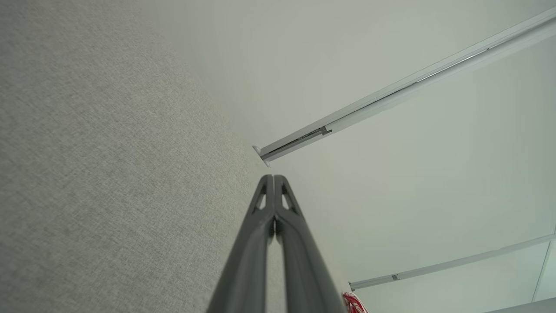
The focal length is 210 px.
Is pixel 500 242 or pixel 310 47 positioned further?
pixel 500 242

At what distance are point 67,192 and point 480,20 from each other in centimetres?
92.6

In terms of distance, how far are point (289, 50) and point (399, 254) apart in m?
1.128

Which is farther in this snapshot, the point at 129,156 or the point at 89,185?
the point at 129,156

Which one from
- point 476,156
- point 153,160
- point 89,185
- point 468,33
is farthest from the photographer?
point 476,156

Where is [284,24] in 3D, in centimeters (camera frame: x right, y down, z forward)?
(0.9, -40.1, 59.3)

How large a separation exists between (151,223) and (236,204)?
4.98 inches

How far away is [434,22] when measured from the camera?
22.54 inches

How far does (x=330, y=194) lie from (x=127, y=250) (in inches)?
33.06

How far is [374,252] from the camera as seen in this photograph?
1117mm

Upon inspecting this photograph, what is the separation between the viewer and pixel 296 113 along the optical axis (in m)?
0.737

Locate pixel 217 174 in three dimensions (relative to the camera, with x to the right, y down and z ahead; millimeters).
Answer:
(-84, 13, 280)

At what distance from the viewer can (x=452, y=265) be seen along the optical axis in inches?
44.99

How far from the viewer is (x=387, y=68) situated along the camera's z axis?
0.646 meters

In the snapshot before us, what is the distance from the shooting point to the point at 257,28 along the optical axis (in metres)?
0.600

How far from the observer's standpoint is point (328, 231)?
1.049 m

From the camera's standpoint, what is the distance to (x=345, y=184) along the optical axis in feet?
2.914

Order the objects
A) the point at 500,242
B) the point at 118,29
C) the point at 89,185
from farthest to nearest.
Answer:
the point at 500,242 > the point at 118,29 > the point at 89,185

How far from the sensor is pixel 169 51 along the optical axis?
314mm

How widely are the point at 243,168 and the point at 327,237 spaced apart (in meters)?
0.844

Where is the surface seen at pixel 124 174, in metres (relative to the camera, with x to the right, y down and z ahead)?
(-0.128, 0.008, 0.169)

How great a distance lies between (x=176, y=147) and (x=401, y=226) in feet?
3.568
